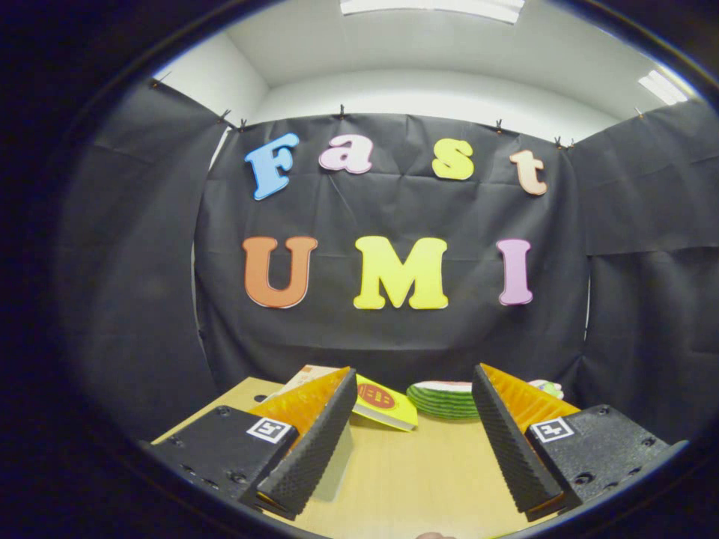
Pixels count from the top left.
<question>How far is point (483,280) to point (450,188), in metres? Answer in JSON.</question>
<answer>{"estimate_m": 0.456}</answer>
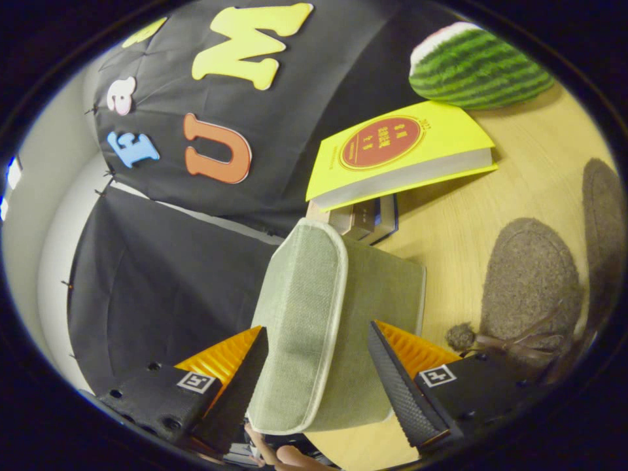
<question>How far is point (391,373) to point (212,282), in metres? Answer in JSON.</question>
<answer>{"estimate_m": 1.037}</answer>
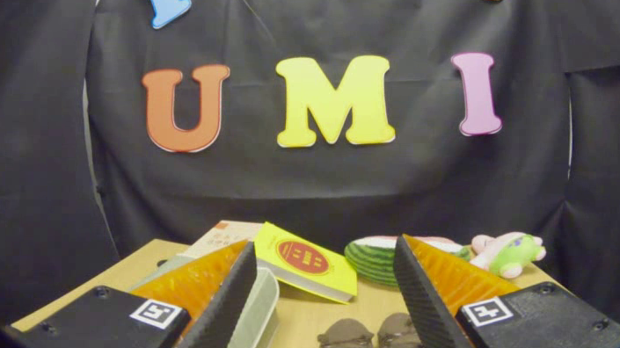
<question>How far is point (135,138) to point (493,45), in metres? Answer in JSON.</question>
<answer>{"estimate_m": 1.310}</answer>
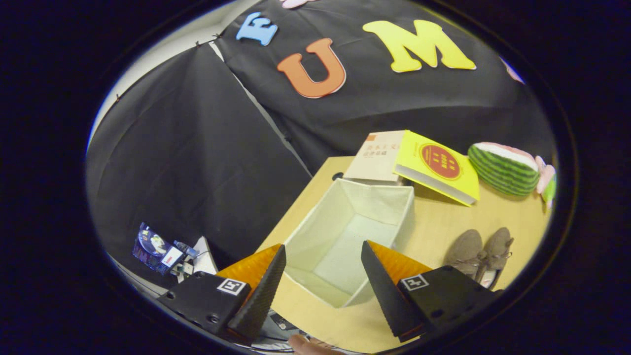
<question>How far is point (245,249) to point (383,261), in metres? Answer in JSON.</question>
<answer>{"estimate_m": 1.056}</answer>
